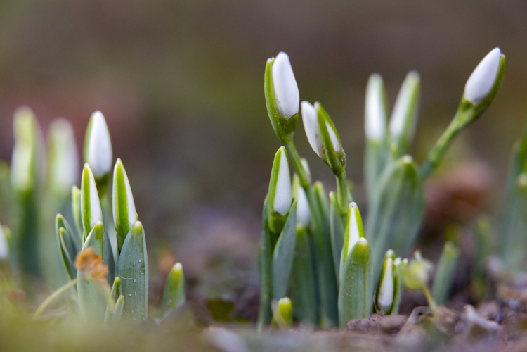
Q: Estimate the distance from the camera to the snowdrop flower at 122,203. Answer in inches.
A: ~6.0 inches
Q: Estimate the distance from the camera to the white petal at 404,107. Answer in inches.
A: ~8.0 inches
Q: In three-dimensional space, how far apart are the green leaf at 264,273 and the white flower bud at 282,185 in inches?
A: ~1.3 inches
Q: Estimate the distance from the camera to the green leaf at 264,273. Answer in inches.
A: ~6.9 inches
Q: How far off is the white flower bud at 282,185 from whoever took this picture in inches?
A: ~6.2 inches
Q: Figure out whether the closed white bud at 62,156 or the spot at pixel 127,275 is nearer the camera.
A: the spot at pixel 127,275
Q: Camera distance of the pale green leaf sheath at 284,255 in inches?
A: ~6.6 inches
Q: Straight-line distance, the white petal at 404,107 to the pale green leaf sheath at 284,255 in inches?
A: ~2.9 inches
